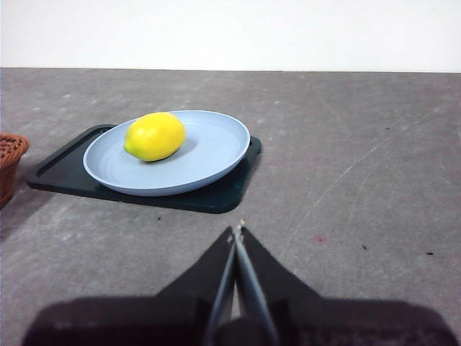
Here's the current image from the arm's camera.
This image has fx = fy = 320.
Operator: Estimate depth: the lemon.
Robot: Approximately 378 mm.
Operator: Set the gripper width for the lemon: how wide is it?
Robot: Approximately 70 mm.
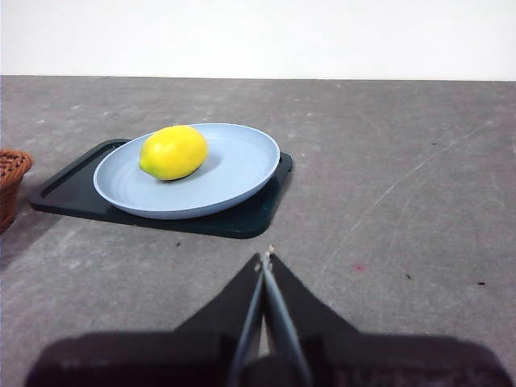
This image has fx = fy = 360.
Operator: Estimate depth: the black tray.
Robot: Approximately 402 mm.
